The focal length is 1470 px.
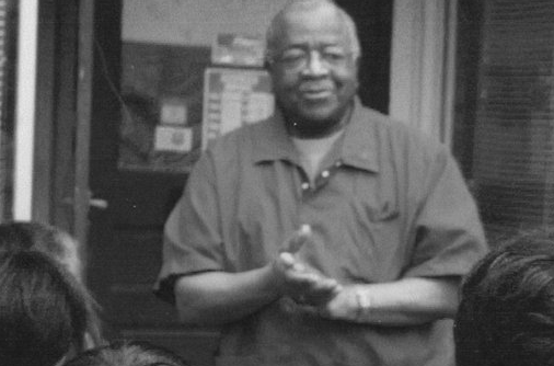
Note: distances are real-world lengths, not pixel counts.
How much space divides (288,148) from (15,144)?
760mm

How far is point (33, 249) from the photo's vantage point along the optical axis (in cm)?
302

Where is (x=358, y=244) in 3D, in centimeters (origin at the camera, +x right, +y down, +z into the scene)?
(19, 15, 346)

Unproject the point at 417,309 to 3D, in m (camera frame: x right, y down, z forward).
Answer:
(0.32, 0.29, 3.36)

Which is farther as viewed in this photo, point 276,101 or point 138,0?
point 138,0

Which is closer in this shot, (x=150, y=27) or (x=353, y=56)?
(x=353, y=56)

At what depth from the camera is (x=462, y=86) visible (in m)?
5.02

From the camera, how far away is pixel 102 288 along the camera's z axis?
487 cm

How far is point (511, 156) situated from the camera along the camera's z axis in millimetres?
4854

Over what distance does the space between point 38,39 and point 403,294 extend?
186 cm

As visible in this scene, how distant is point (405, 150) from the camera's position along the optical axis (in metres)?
3.54

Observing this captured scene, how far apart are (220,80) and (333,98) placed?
1427 mm

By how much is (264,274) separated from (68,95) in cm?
171

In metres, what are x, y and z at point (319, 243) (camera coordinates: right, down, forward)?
(0.10, 0.14, 3.47)

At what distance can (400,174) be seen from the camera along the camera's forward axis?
351 cm

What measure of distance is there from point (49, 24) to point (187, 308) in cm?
159

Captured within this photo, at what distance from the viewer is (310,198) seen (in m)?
3.49

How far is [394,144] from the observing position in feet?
11.6

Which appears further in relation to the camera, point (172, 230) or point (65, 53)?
point (65, 53)

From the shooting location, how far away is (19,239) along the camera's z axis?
129 inches

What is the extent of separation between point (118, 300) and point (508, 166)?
1368 mm
